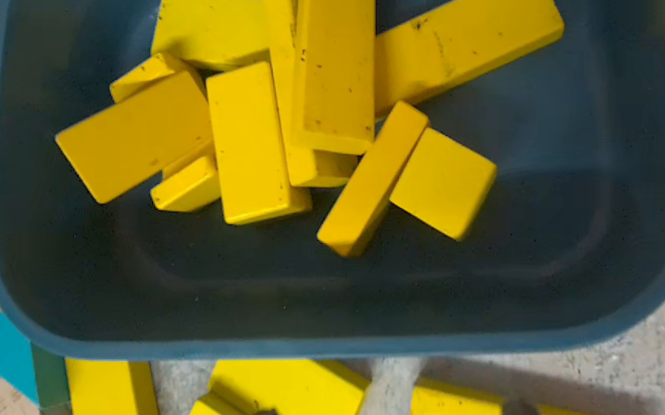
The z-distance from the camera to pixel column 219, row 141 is 8.9 inches.
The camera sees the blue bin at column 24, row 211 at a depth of 8.7 inches.
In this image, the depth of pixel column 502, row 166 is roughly 8.8 inches.
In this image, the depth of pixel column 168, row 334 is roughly 7.6 inches.
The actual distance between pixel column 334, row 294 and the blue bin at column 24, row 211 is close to 4.8 inches.
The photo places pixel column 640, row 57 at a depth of 7.1 inches.
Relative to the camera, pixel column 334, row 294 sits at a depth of 9.1 inches.
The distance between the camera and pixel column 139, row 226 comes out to 10.4 inches.
